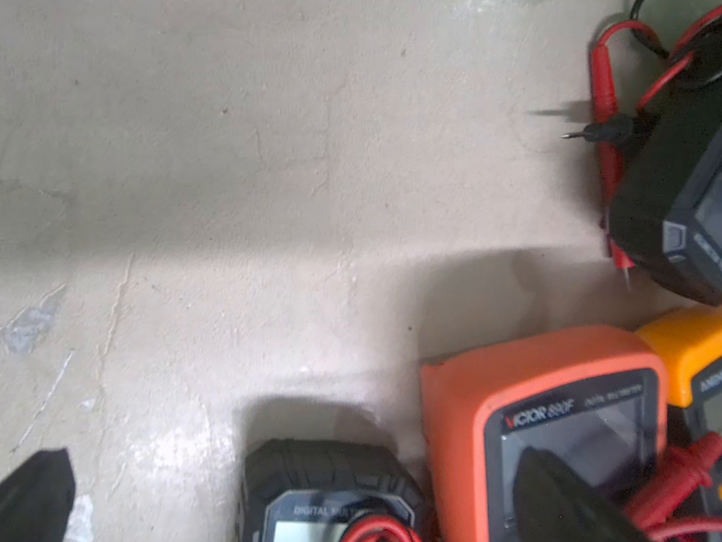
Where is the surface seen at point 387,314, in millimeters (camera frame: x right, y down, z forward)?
(9, 15, 193)

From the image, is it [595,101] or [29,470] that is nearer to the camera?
[29,470]

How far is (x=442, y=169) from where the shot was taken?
0.625 ft

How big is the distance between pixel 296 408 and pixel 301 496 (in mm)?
32

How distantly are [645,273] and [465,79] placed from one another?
101 millimetres

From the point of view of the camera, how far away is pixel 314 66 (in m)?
0.169

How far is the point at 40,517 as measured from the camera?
81mm

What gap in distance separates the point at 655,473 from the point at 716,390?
0.040m

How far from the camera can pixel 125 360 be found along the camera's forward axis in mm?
166

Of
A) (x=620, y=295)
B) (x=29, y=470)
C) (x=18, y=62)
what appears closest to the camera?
(x=29, y=470)

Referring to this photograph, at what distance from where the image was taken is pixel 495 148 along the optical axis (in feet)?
0.644

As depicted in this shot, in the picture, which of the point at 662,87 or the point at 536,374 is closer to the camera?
the point at 536,374

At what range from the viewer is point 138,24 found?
148 millimetres

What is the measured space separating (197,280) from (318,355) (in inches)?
2.15

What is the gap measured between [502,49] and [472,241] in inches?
2.92

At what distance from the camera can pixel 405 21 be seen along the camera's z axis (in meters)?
0.177

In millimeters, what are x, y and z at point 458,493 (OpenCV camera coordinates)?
(30, 66, 166)

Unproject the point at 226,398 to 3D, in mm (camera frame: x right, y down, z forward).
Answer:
(-52, 45, 179)

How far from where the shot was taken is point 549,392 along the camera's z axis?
0.164 meters

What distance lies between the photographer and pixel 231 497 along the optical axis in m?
0.186

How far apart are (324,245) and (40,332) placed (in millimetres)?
106

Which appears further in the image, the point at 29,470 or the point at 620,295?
the point at 620,295

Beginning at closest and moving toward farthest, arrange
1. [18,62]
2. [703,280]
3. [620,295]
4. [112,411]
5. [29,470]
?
[29,470] → [18,62] → [112,411] → [703,280] → [620,295]
